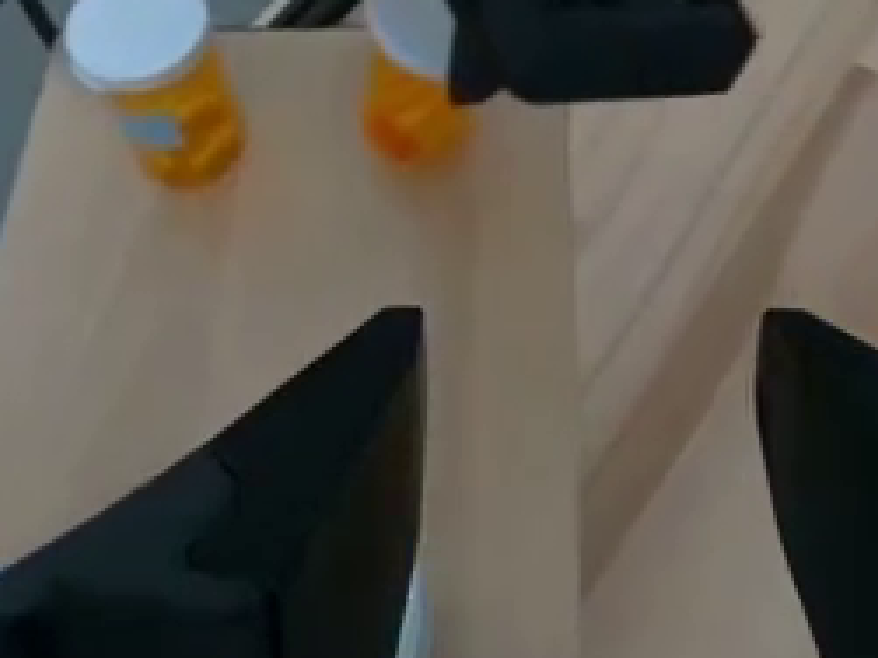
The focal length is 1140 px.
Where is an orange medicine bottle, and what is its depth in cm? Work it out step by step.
Pixel: (134, 36)
Edges: (104, 96), (221, 60)
Apparent size = sqrt((221 - 104)^2 + (96 - 60)^2) = 122 px
Actual size: about 3.8 cm
Depth = focal length * actual size / apparent size = 1140 * 3.8 / 122 = 35.5 cm
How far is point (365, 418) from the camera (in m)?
0.080
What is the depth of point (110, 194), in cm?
39.6
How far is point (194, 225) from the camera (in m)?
0.388
